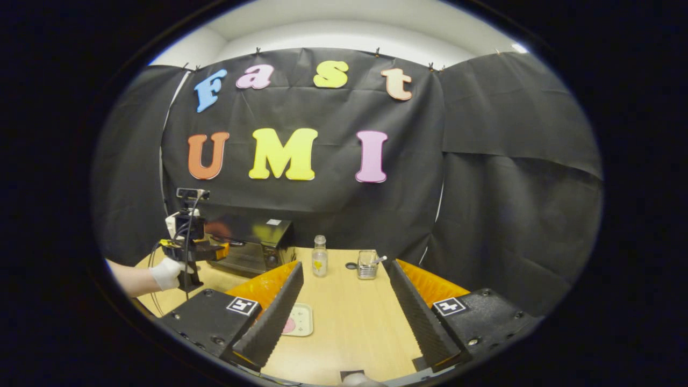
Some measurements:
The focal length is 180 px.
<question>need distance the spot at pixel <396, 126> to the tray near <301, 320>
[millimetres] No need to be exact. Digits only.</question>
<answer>1025</answer>
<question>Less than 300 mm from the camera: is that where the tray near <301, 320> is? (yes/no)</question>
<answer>no</answer>
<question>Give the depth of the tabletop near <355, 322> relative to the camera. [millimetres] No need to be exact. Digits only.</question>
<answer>364</answer>
